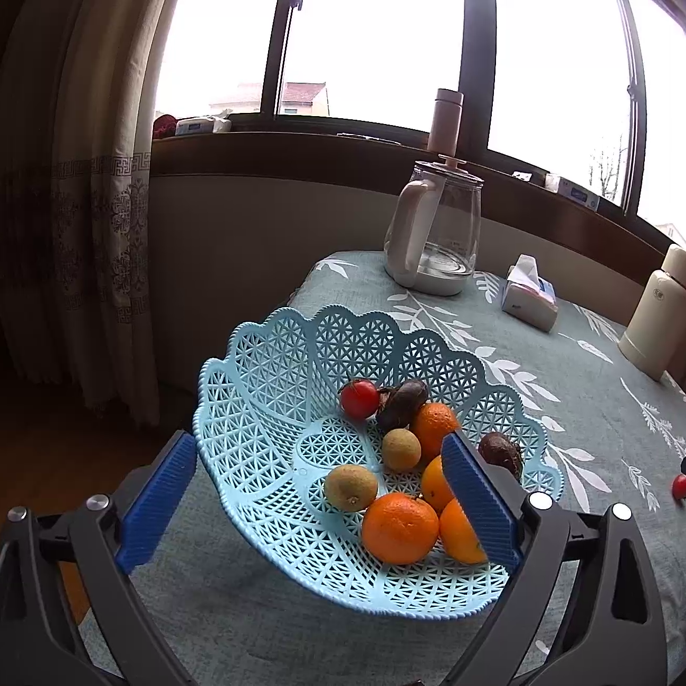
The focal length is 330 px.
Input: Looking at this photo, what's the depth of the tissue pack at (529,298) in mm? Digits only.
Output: 413
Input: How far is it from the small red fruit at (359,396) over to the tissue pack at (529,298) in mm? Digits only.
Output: 368
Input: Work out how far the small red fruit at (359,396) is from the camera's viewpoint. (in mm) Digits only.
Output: 216
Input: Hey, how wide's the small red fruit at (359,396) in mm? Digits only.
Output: 27
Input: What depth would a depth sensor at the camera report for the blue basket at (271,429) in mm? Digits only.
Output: 190
